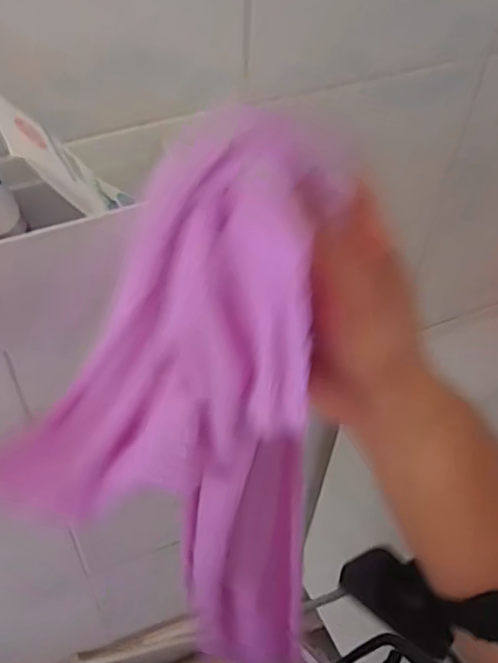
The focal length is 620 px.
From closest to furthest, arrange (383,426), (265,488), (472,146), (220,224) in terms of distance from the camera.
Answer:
(220,224) < (383,426) < (265,488) < (472,146)

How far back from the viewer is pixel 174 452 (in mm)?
267

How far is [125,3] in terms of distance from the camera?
36.3cm

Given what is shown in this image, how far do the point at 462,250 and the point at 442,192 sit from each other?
0.296 ft

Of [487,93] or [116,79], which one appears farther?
[487,93]

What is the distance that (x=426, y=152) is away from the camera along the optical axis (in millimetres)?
537

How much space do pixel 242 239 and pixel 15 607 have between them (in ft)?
2.383

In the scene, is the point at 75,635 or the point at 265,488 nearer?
the point at 265,488

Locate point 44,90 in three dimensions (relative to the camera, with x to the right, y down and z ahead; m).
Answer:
(-0.118, -0.135, 0.362)

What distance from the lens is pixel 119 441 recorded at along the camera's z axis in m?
0.280

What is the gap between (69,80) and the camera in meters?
0.368

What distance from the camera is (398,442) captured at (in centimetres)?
27.8

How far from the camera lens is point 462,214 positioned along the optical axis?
2.023 feet

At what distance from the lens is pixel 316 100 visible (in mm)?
455

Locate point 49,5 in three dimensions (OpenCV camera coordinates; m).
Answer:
(-0.108, -0.171, 0.346)

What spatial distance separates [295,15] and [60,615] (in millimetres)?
774

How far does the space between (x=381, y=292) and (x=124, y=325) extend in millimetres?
108

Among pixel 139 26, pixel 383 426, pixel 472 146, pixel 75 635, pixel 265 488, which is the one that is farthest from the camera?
pixel 75 635

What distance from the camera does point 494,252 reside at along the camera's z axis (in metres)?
0.676

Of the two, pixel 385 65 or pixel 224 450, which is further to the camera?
pixel 385 65

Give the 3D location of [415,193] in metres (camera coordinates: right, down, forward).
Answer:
(0.140, -0.114, 0.561)

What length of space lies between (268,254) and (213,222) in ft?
0.080

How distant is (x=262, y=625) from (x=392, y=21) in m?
0.406
